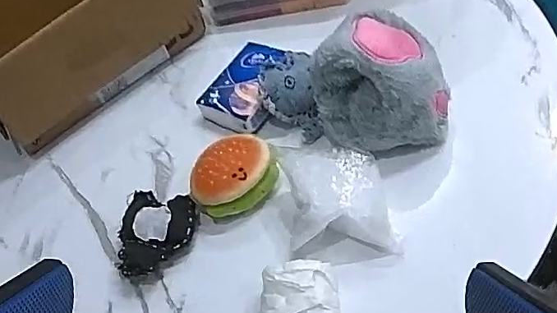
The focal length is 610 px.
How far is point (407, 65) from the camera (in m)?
0.38
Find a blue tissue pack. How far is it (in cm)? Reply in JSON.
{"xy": [233, 99], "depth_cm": 46.2}
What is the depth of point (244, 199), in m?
0.40
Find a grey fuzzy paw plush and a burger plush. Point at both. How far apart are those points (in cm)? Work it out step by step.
Grey fuzzy paw plush: pixel (379, 85), depth ≈ 37.5 cm
Burger plush: pixel (233, 177), depth ≈ 39.8 cm
Difference in the image plane ≈ 10.9 cm
Depth difference = 39.8 - 37.5 = 2.3 cm
Distance = sqrt(difference in the image plane^2 + depth difference^2) = sqrt(10.9^2 + 2.3^2) = 11.1 cm
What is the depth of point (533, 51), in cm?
44.2
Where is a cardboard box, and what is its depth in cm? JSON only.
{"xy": [101, 3], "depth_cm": 47.5}
